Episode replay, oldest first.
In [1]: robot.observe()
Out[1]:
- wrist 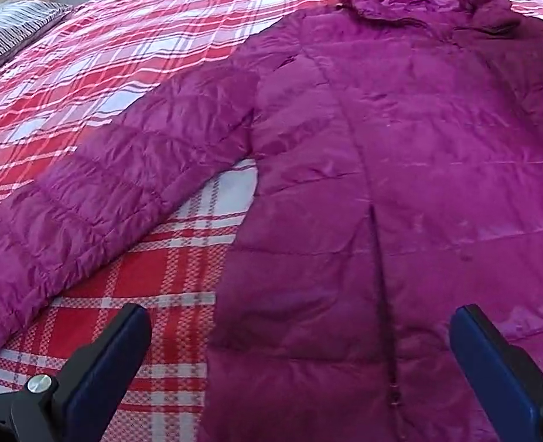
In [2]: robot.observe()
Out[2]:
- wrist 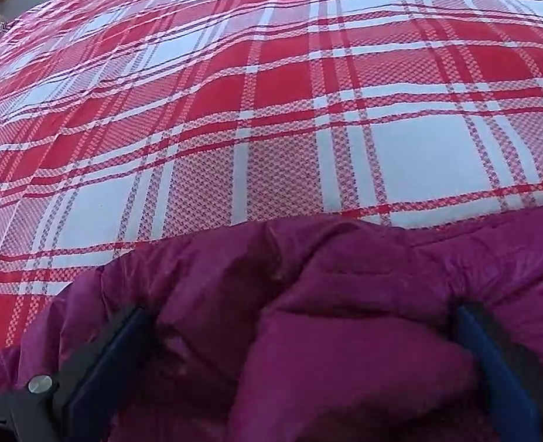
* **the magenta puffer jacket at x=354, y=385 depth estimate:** 3.1in
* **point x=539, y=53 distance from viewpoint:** 6.1in
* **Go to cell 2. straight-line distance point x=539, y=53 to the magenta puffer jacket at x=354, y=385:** 8.4in
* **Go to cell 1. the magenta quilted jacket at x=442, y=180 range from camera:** 6.6in
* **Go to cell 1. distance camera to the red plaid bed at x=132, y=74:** 16.0in
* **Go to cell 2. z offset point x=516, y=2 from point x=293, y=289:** 4.2in
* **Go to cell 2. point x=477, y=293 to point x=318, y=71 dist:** 5.5in
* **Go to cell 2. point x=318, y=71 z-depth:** 7.2in
